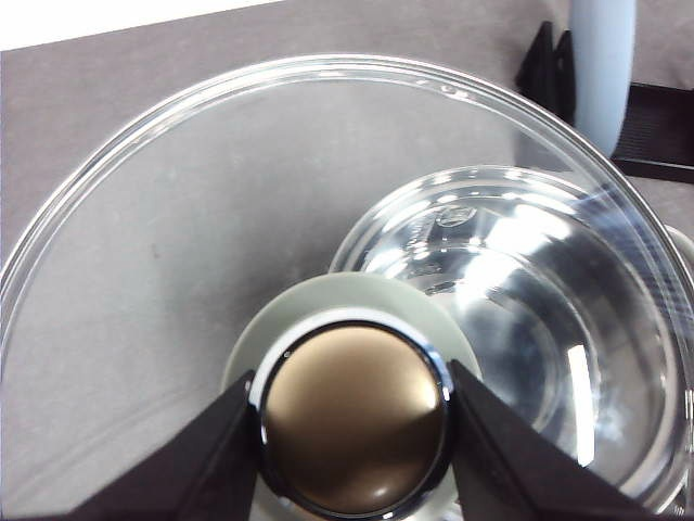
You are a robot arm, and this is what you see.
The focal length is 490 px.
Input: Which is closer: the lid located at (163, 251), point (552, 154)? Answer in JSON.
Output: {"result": "point (552, 154)"}
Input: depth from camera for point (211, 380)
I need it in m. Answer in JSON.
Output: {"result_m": 0.416}
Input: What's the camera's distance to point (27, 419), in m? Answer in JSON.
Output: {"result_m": 0.395}
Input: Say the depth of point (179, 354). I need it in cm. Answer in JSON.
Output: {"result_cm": 42.3}
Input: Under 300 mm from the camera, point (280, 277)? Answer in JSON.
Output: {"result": false}
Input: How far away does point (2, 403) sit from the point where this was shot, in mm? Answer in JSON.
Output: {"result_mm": 399}
